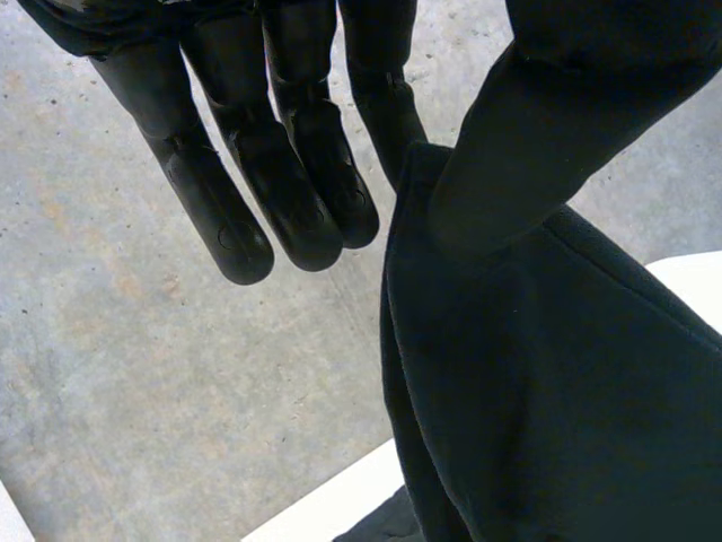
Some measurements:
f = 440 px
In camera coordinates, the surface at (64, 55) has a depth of 69.4 cm.
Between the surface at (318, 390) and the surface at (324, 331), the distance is 10.0 cm.
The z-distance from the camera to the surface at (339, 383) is 76.3 cm.
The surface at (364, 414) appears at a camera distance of 77.1 cm.
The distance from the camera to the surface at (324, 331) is 76.4 cm.
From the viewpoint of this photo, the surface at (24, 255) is 65.5 cm away.
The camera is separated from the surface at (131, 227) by 69.6 cm.
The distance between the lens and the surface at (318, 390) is 75.3 cm.
